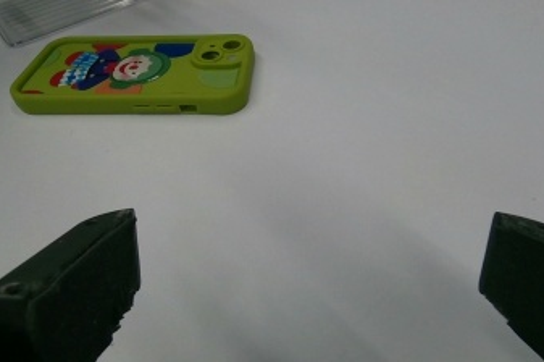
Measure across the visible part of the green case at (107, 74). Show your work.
Real size ≈ 15.4 cm
Edge pixels: (21, 74), (251, 74)
Apparent size = 251 - 21 = 230 px
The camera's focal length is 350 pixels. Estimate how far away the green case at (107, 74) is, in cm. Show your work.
Distance = focal length × real size / apparent size = 350 × 15.4 / 230 = 23.4 cm
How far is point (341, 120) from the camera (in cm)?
21.1
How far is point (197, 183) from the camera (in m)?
0.185
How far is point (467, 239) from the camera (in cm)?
15.7
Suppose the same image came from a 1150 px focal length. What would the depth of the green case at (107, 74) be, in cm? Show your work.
Distance = focal length × real size / apparent size = 1150 × 15.4 / 230 = 77.0 cm
